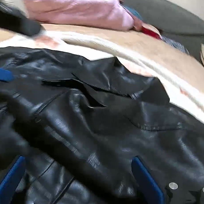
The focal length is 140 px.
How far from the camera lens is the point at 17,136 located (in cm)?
13.2

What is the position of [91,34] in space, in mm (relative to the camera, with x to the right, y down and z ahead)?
(-40, -356, 651)

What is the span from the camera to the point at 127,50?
48.4 centimetres

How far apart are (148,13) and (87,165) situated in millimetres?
1944

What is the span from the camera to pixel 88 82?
0.774 feet

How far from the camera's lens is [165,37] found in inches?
57.16

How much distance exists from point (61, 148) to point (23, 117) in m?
0.06

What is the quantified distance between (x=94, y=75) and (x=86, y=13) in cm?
77.5

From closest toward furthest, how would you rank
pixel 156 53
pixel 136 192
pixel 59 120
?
pixel 136 192 → pixel 59 120 → pixel 156 53

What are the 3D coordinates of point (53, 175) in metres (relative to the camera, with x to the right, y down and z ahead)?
(-0.046, 0.072, 0.112)

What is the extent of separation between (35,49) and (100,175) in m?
0.27

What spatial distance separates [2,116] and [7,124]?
0.61 inches

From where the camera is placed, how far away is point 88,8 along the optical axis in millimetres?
761

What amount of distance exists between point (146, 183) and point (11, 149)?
13.9cm

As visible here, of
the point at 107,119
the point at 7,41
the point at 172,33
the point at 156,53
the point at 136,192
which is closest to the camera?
the point at 136,192

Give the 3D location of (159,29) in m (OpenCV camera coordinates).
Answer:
(0.785, -0.949, 1.488)

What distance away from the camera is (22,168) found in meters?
0.09

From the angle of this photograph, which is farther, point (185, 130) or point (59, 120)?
point (185, 130)

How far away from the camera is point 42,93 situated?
16.3 cm

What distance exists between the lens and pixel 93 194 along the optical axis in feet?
0.36

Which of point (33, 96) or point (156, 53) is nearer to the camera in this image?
point (33, 96)

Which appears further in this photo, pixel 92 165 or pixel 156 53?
pixel 156 53

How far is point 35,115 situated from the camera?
133 mm
